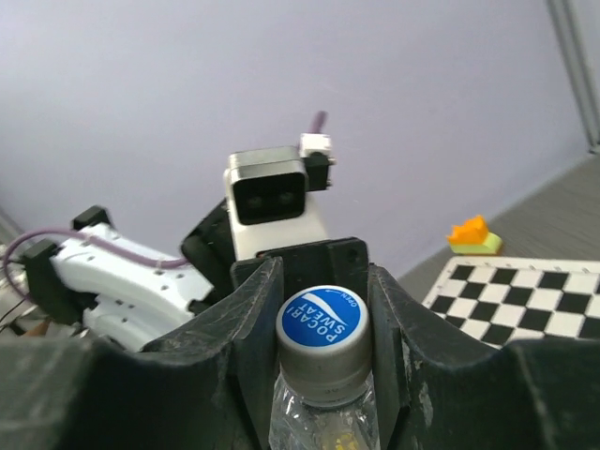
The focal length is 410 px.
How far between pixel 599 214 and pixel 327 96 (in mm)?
481

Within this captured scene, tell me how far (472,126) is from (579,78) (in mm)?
222

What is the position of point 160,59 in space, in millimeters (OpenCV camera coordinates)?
(-220, -263, 662)

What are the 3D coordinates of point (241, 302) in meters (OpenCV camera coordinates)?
(-0.015, 0.020, 0.105)

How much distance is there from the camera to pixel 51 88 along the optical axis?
0.659 m

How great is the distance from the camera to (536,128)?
0.771 meters

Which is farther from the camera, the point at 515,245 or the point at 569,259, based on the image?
the point at 515,245

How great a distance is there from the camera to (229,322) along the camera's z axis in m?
0.091

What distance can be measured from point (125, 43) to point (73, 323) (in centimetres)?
42.9

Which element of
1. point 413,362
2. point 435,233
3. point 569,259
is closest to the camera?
point 413,362

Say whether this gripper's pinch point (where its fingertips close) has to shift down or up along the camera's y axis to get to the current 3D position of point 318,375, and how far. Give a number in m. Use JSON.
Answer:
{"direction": "down", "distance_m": 0.027}

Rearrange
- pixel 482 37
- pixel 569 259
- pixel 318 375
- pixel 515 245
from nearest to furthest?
pixel 318 375, pixel 569 259, pixel 515 245, pixel 482 37

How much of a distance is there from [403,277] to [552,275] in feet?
0.851

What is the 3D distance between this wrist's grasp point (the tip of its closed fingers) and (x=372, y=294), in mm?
31

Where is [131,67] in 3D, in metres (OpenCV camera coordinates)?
(-0.264, -0.250, 0.661)

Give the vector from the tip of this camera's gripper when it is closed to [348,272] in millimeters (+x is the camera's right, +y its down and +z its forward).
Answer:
(18, 9, 78)

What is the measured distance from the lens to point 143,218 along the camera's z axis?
29.11 inches

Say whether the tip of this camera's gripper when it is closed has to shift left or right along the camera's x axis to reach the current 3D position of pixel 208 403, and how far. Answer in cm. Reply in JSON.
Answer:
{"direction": "left", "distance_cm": 2.3}

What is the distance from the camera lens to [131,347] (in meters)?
0.483

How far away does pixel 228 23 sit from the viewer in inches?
25.82

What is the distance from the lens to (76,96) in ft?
2.184

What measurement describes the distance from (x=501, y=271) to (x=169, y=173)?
1.883ft

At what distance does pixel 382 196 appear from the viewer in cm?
77.9

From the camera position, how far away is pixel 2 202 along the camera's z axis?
705 millimetres

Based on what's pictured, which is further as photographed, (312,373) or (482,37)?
(482,37)

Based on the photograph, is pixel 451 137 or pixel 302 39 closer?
pixel 302 39

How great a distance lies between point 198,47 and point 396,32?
332 millimetres
